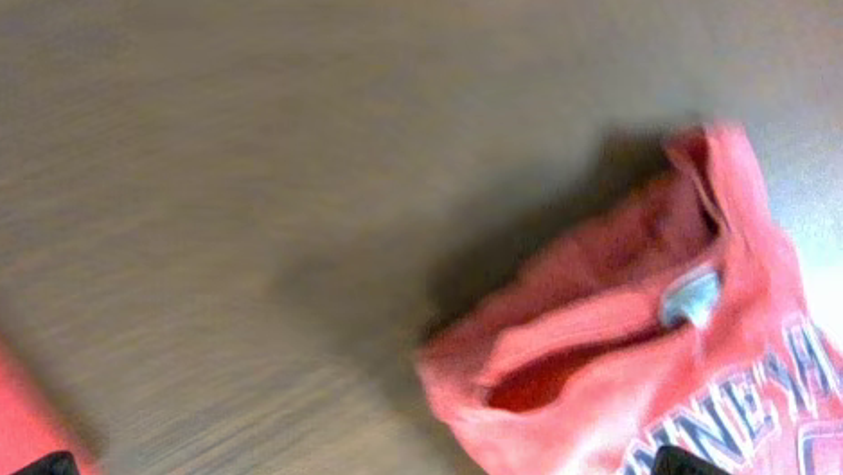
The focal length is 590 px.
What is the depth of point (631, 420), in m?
0.284
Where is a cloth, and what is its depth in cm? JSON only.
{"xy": [646, 346], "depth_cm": 26.1}
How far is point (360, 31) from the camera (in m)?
0.317
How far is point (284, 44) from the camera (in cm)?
31.2
